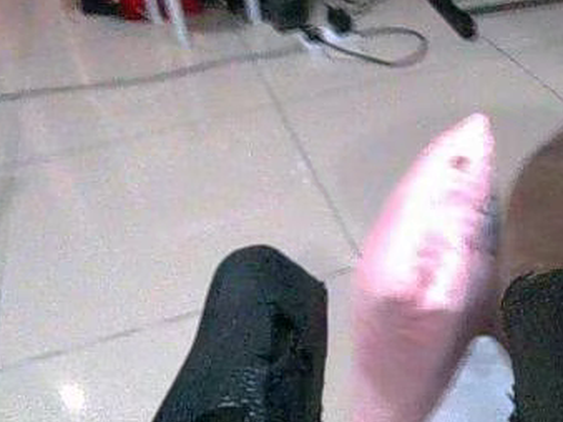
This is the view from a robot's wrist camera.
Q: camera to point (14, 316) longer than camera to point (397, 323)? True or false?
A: True
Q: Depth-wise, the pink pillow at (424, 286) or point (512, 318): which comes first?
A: Point (512, 318)
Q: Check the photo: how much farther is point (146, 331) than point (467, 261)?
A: 18.5 inches
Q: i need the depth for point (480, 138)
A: 25.7 inches
